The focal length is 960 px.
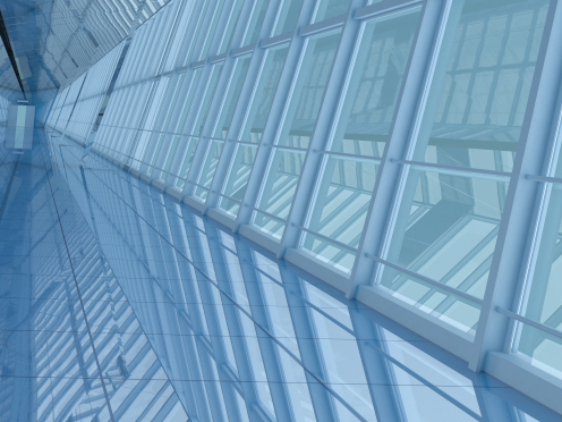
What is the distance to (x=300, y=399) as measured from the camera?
472 centimetres

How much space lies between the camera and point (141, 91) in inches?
919

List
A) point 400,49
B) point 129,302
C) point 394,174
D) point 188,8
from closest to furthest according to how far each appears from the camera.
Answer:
point 129,302, point 394,174, point 188,8, point 400,49

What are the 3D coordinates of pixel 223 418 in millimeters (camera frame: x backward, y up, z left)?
(-4352, -766, 242)

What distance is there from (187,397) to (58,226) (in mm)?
6507

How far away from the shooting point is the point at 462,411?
4767 millimetres

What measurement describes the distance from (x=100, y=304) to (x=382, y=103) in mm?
21949

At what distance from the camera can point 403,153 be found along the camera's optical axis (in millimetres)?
7501

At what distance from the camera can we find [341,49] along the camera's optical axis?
9.41 m

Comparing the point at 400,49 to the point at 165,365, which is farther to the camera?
the point at 400,49

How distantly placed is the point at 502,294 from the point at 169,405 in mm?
1974

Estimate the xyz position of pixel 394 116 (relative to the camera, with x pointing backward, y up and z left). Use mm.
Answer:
(-7487, 681, -851)

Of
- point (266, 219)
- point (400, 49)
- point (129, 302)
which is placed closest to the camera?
point (129, 302)

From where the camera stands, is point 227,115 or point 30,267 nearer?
point 30,267

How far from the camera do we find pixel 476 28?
108 feet

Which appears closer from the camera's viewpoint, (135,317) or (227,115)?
(135,317)

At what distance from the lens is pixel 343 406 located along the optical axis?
15.3ft

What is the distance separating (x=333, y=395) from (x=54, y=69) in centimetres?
5747

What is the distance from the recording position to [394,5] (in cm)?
834

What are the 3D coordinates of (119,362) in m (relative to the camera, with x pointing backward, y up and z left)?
(-5.11, -0.69, 0.78)

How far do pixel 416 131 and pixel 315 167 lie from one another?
4886 cm

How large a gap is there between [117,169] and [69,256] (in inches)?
591

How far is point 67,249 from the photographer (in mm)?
9033
